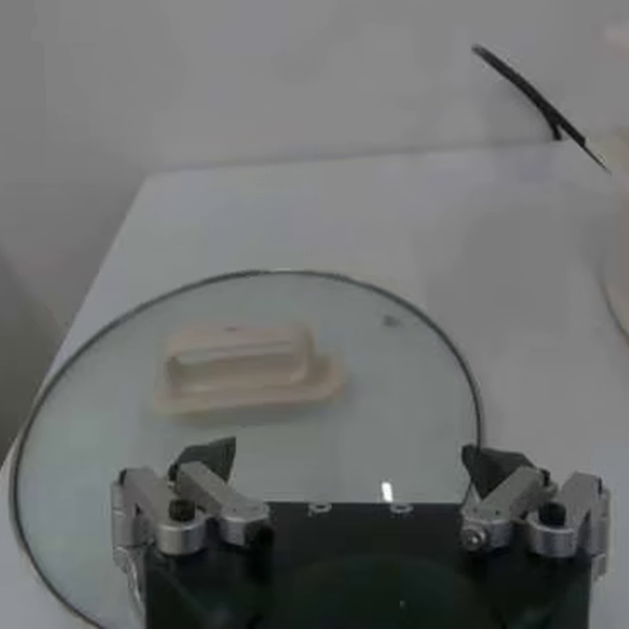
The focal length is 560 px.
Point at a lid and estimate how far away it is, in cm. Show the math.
Pixel: (354, 419)
Endpoints: (12, 514), (450, 343)
Span in pixels = √((450 - 12)² + (514 - 343)²) = 470 px
Real span ≈ 27.8 cm
Depth = focal length × real span / span in pixels = 560 × 27.8 / 470 = 33.1 cm
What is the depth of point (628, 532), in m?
0.276
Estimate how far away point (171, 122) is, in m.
0.569
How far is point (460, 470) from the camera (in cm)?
30.1
